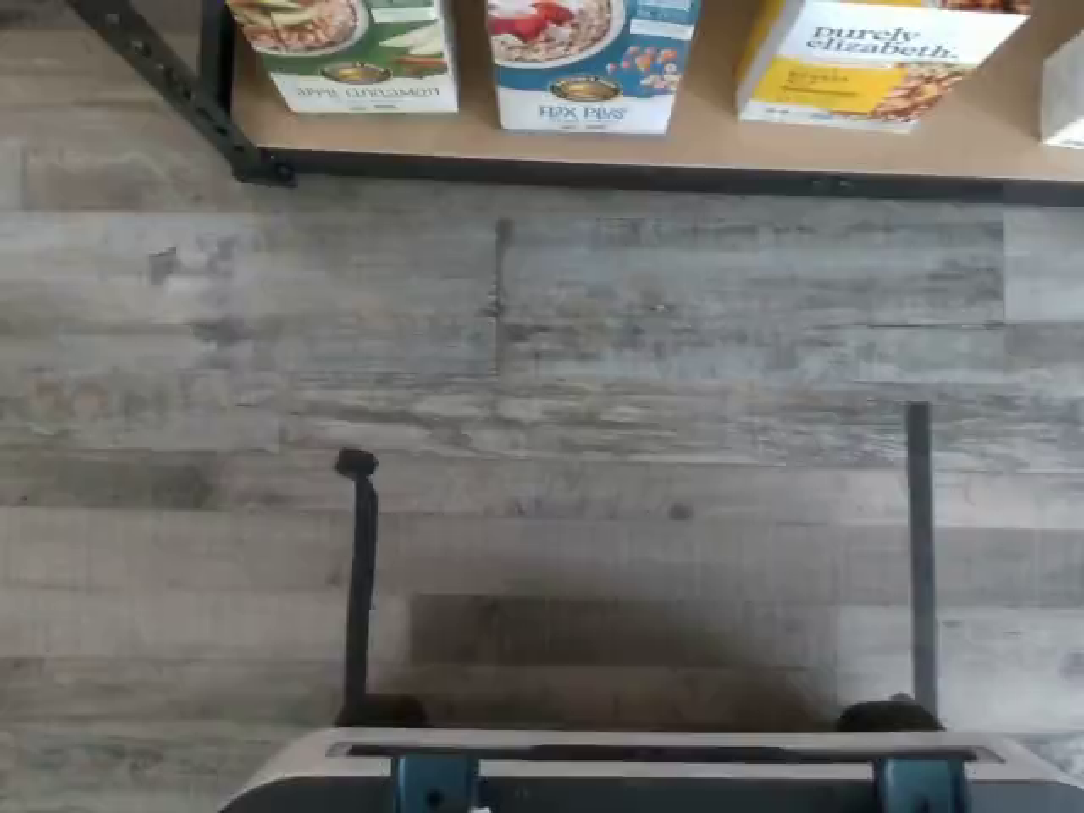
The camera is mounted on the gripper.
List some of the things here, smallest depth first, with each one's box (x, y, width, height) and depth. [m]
- yellow and white box: [737, 0, 294, 132]; 0.662 m
- blue cereal box: [486, 0, 215, 134]; 0.668 m
- white box: [227, 0, 232, 113]; 0.675 m

